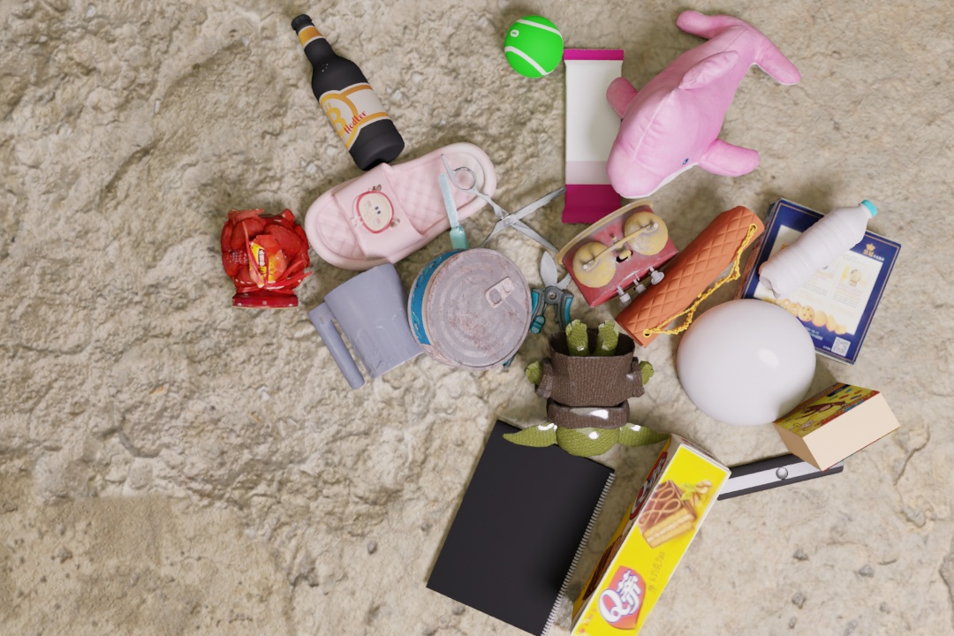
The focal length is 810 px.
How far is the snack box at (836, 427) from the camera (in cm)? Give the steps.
Edges: (788, 451), (884, 396)
Physical size ≈ 11.6 cm
Size in the image = √((884 − 788)² + (451 − 396)²) = 111 px
Depth = focal length × physical size / size in the image = 810 × 11.6 / 111 = 84.6 cm
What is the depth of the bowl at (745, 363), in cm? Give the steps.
Edges: (676, 362), (816, 362)
Physical size ≈ 15.1 cm
Size in the image = 816 − 676 = 140 px
Depth = focal length × physical size / size in the image = 810 × 15.1 / 140 = 87.4 cm
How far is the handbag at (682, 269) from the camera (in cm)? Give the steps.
Edges: (633, 338), (758, 217)
Physical size ≈ 18.7 cm
Size in the image = √((758 − 633)² + (338 − 217)²) = 174 px
Depth = focal length × physical size / size in the image = 810 × 18.7 / 174 = 87.1 cm
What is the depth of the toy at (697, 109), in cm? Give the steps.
Edges: (611, 83), (800, 81)
Physical size ≈ 19.5 cm
Size in the image = √((800 − 611)² + (83 − 81)²) = 189 px
Depth = focal length × physical size / size in the image = 810 × 19.5 / 189 = 83.6 cm
